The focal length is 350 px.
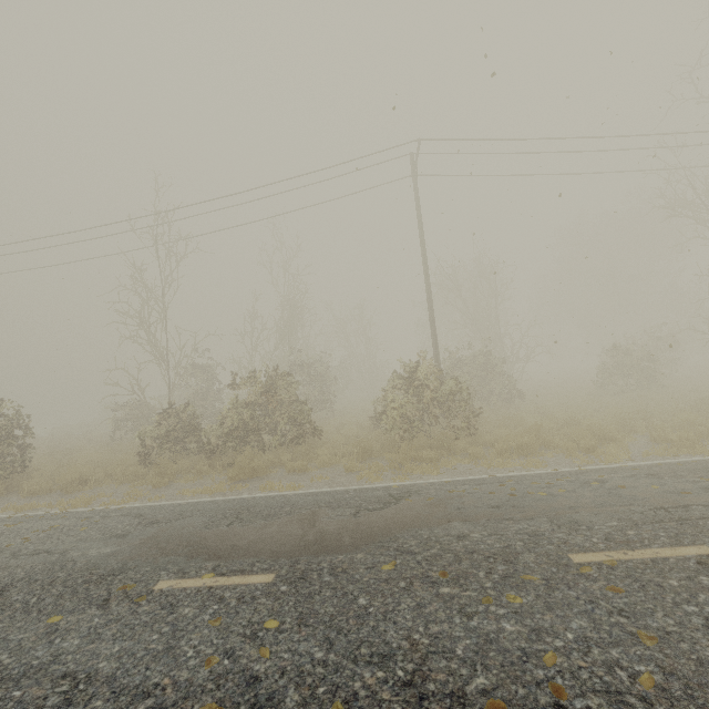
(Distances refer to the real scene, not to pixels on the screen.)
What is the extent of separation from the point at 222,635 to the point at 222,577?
3.58 ft

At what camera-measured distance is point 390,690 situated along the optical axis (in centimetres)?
265

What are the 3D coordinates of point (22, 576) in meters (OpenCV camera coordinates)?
(-4.73, 3.16, 5.05)

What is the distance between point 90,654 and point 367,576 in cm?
277

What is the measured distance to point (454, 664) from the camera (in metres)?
2.81

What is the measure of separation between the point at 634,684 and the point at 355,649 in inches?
81.1

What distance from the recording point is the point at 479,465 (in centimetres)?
888

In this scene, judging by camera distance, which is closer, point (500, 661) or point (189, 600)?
point (500, 661)

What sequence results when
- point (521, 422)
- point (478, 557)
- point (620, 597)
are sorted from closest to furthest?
point (620, 597)
point (478, 557)
point (521, 422)

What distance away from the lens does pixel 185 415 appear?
508 inches

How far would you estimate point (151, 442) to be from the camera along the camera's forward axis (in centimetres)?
1305

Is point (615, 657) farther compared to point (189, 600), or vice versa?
point (189, 600)

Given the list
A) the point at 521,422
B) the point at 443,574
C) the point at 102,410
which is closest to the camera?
the point at 443,574

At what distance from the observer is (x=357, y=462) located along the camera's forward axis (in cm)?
1070

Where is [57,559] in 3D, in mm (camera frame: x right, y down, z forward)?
(-4608, 3184, 5492)

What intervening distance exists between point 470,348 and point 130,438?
2067cm

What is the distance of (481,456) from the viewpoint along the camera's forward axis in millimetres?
9562

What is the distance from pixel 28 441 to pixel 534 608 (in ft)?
106

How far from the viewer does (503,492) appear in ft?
21.1

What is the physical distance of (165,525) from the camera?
257 inches

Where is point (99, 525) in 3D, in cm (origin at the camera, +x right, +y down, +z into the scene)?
(-501, 336, 695)

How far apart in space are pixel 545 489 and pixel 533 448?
361 centimetres

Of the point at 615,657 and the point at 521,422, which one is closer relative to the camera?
the point at 615,657
